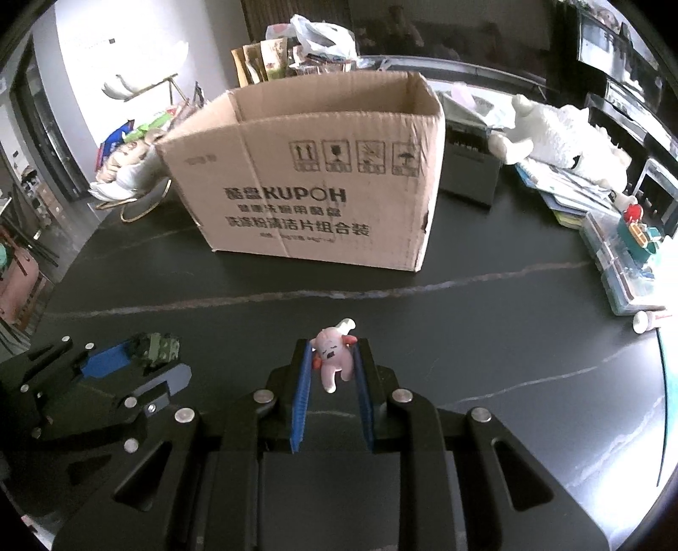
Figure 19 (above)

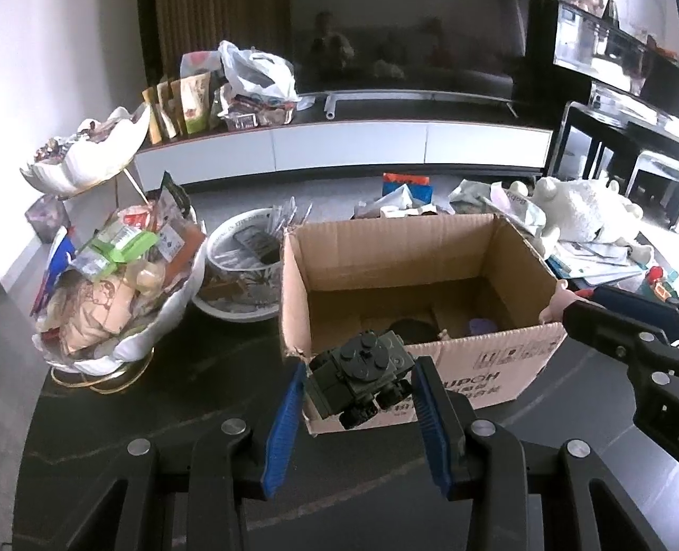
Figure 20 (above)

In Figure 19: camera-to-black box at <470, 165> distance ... 284 mm
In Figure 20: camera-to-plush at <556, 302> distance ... 138 mm
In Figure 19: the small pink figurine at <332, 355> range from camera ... 123 mm
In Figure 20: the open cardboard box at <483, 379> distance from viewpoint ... 249 mm
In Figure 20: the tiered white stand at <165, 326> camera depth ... 299 mm
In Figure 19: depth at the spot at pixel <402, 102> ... 219 mm
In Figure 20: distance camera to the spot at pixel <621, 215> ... 422 mm
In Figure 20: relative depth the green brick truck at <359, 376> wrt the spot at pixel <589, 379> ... -213 mm
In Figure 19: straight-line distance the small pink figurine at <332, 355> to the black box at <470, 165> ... 303 mm
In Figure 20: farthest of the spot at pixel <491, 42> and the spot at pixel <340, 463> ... the spot at pixel <491, 42>
